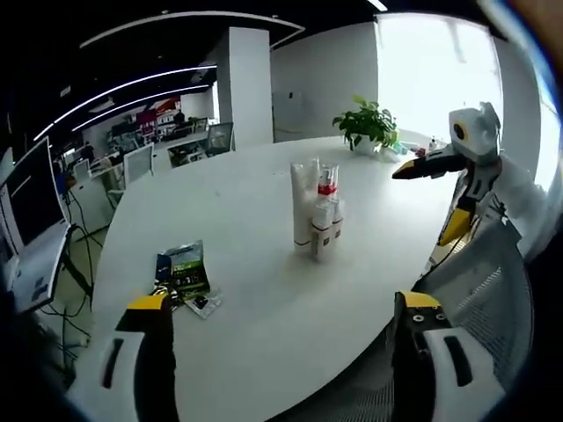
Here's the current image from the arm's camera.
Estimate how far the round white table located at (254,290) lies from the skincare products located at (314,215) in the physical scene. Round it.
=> 6 inches
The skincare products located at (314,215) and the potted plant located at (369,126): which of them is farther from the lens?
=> The potted plant
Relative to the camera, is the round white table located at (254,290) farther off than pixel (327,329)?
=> Yes
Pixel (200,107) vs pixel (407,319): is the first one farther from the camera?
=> Yes
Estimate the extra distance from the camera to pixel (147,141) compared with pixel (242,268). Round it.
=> 121 inches
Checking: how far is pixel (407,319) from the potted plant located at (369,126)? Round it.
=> 42 inches
